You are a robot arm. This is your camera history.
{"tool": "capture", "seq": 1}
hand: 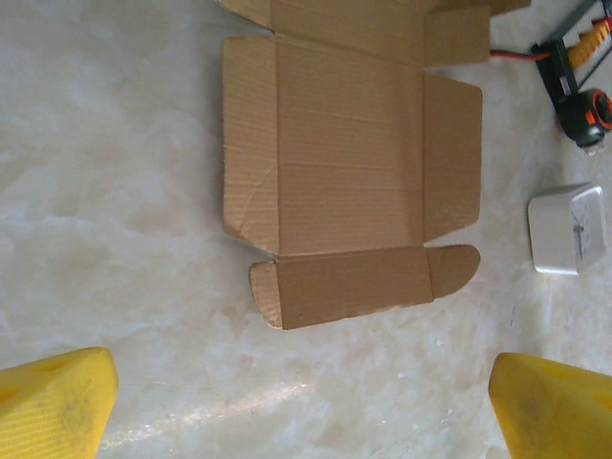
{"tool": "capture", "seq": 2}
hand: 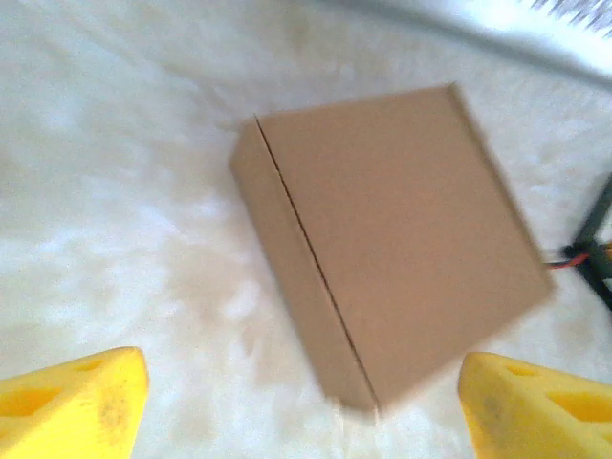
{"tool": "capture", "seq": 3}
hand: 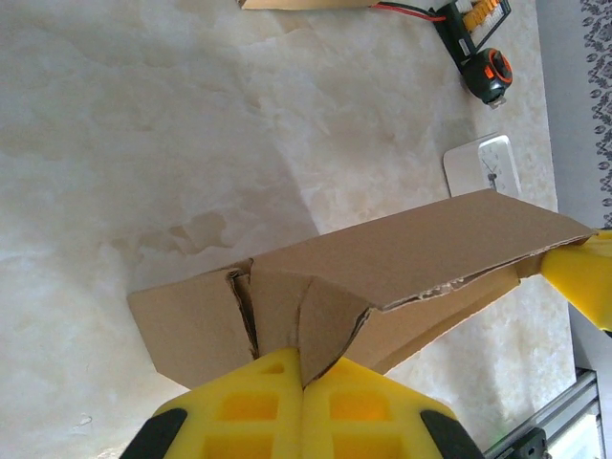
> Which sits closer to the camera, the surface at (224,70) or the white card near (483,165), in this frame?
the surface at (224,70)
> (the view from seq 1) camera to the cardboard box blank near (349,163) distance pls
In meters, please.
roughly 0.288m
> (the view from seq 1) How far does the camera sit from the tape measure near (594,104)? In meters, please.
roughly 0.399m
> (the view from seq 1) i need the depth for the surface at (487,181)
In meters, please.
roughly 0.374m
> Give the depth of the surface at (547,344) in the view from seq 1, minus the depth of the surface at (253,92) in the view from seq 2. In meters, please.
0.196m
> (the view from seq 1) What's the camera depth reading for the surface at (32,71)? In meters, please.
roughly 0.188m
